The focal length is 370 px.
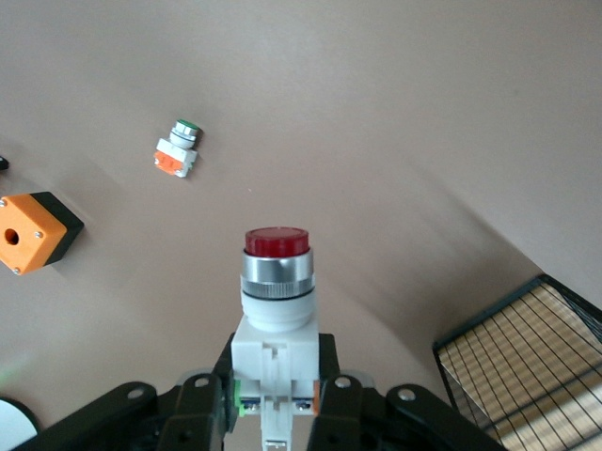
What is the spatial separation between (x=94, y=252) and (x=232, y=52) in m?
0.329

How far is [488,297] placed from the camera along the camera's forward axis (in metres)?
0.432

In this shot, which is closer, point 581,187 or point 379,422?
point 379,422

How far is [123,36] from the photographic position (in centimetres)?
43.4

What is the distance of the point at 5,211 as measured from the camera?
1.452 ft

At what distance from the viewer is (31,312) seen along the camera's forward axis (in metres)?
0.548

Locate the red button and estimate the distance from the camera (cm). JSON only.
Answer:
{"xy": [275, 292], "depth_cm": 13.1}

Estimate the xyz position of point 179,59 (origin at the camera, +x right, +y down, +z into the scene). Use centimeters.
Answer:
(-14.8, -20.2, 42.9)

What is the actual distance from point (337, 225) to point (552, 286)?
0.245m

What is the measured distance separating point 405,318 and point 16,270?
495 millimetres

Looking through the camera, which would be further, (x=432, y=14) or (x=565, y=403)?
(x=432, y=14)

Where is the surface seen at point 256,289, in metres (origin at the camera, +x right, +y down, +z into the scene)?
(-0.017, 0.022, 0.132)

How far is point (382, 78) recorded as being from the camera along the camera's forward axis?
399mm

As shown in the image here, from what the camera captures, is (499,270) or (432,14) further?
(499,270)

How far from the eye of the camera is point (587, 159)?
383mm

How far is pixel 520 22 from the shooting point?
1.203ft

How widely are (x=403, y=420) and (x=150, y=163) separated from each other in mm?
448

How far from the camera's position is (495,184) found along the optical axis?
1.325ft
